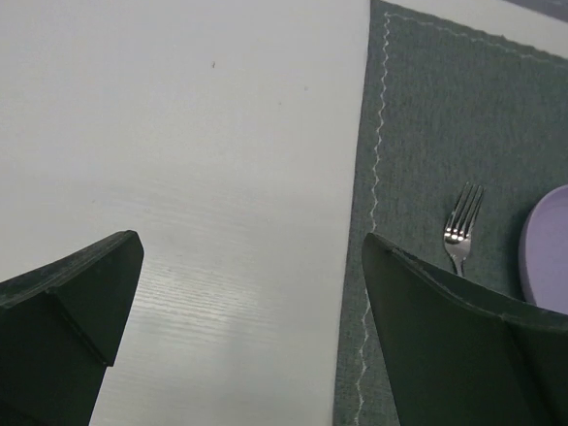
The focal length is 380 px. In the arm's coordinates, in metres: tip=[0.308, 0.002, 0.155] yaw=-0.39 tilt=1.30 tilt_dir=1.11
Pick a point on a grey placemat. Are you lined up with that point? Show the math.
Grey placemat: at (465, 105)
Spot straight below the gripper: (211, 292)
Gap right in the picture ≈ 0.265 m
Gap up in the picture ≈ 0.211 m
Picture right, in the arm's axes = (cos(yaw), sin(yaw)) = (cos(-0.39), sin(-0.39)) = (0.925, -0.380)
Picture up, in the arm's axes = (-sin(yaw), cos(yaw)) = (0.380, 0.925)
Move = gap right × picture right + gap up × picture up = 0.265 × (0.925, -0.380) + 0.211 × (0.380, 0.925) = (0.325, 0.094) m
Goal = tip + move = (0.308, 0.002) + (0.325, 0.094) = (0.633, 0.096) m
Distance to move = √(0.325² + 0.094²) = 0.338 m
Lined up (within 0.02 m)? 0.338 ≥ 0.02, so no
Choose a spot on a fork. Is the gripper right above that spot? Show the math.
Fork: at (458, 227)
Spot straight below the gripper: (211, 292)
Gap right in the picture ≈ 0.221 m
Gap up in the picture ≈ 0.066 m
Picture right, in the arm's axes = (cos(yaw), sin(yaw)) = (cos(-0.39), sin(-0.39)) = (0.925, -0.380)
Picture up, in the arm's axes = (-sin(yaw), cos(yaw)) = (0.380, 0.925)
Move = gap right × picture right + gap up × picture up = 0.221 × (0.925, -0.380) + 0.066 × (0.380, 0.925) = (0.230, -0.023) m
Goal = tip + move = (0.308, 0.002) + (0.230, -0.023) = (0.538, -0.021) m
Distance to move = √(0.230² + (-0.023)²) = 0.231 m
Lined up (within 0.02 m)? 0.231 ≥ 0.02, so no
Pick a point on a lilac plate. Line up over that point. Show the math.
Lilac plate: at (543, 250)
Spot straight below the gripper: (211, 292)
Gap right in the picture ≈ 0.307 m
Gap up in the picture ≈ 0.048 m
Picture right, in the arm's axes = (cos(yaw), sin(yaw)) = (cos(-0.39), sin(-0.39)) = (0.925, -0.380)
Picture up, in the arm's axes = (-sin(yaw), cos(yaw)) = (0.380, 0.925)
Move = gap right × picture right + gap up × picture up = 0.307 × (0.925, -0.380) + 0.048 × (0.380, 0.925) = (0.302, -0.072) m
Goal = tip + move = (0.308, 0.002) + (0.302, -0.072) = (0.610, -0.070) m
Distance to move = √(0.302² + (-0.072)²) = 0.310 m
Lined up already (within 0.02 m)? 0.310 ≥ 0.02, so no
